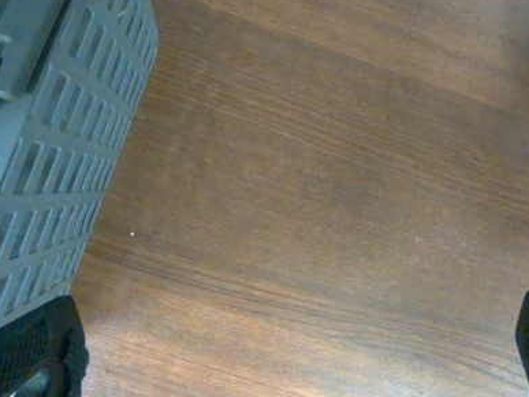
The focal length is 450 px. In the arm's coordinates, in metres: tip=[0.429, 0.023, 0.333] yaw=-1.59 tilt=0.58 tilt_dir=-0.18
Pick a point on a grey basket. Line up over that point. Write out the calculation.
Grey basket: pixel (58, 54)
Spot straight below the gripper: (267, 236)
Offset right in the image ~ -0.100 m
Offset up in the image ~ 0.094 m
Image right, in the arm's axes = (cos(yaw), sin(yaw)) = (cos(-1.59), sin(-1.59)) = (-0.019, -1.000)
Image up, in the arm's axes = (-sin(yaw), cos(yaw)) = (1.000, -0.019)
Move = offset right * image right + offset up * image up = -0.100 * (-0.019, -1.000) + 0.094 * (1.000, -0.019) = (0.096, 0.098) m
New position = tip + move = (0.429, 0.023) + (0.096, 0.098) = (0.525, 0.121) m
Distance to move = sqrt(0.096**2 + 0.098**2) = 0.137 m
Lined up before moving (within 0.02 m)? 0.137 >= 0.02, so no
